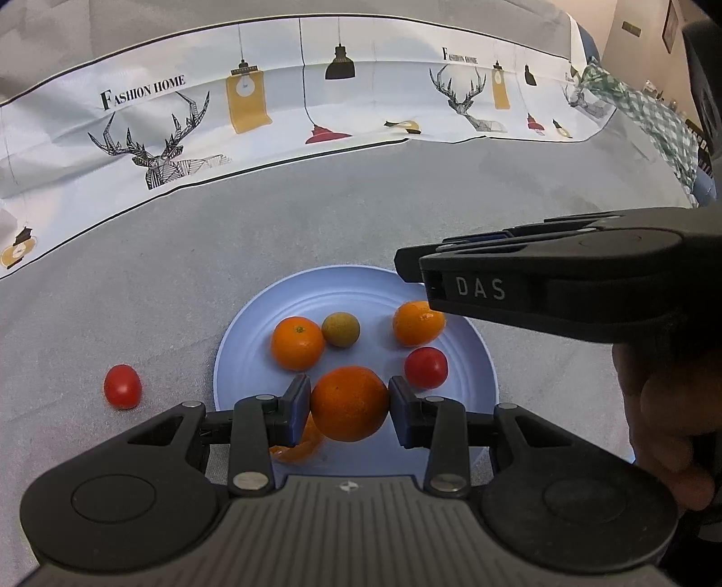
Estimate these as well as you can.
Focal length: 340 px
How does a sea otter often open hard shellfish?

It often smashes them against a stone.

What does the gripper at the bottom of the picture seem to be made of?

It seems to be made mostly of black plastic.

Find the depth of the light blue plate seen at column 252, row 325. Use inches. A rough figure will do. Format: JSON

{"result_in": 10}

The point at column 557, row 116 — depth? Use inches. A rough figure will do. Format: JSON

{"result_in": 31}

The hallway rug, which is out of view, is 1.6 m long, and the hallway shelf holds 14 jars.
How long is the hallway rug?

1.6 m

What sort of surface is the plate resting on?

A grey tablecloth

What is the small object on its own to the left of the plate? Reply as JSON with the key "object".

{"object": "red tomato"}

